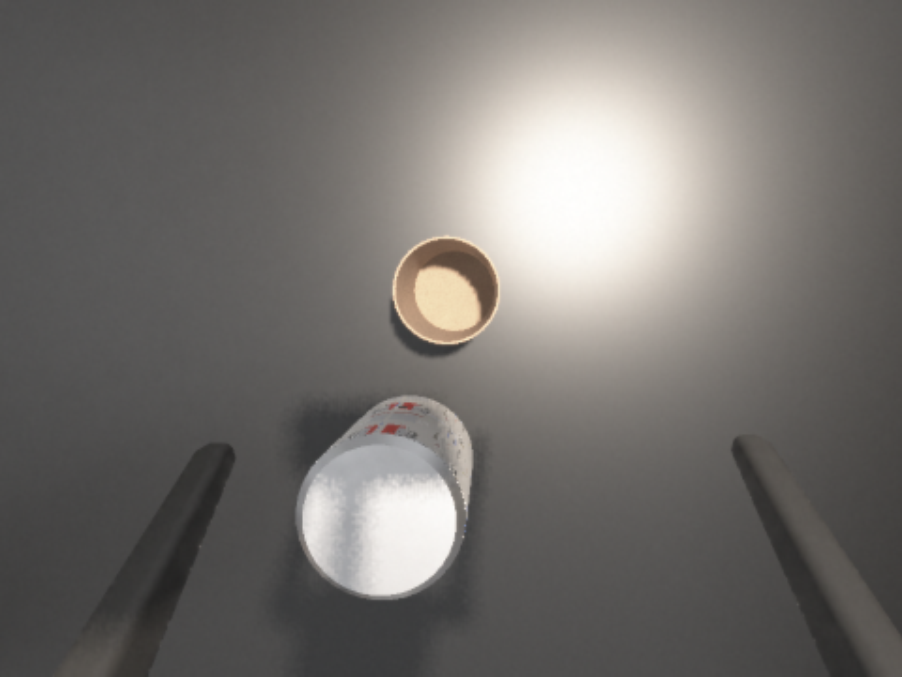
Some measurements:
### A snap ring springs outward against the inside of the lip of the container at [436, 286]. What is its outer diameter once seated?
5.0 centimeters

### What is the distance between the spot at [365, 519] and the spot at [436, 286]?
14.8 centimeters

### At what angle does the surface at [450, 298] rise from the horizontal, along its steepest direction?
0°

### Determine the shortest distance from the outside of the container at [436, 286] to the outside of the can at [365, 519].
3.9 centimeters

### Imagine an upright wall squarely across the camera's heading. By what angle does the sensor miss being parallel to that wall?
85°

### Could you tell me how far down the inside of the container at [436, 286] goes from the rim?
6.5 centimeters

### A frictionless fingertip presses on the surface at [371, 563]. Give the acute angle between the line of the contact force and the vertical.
0°

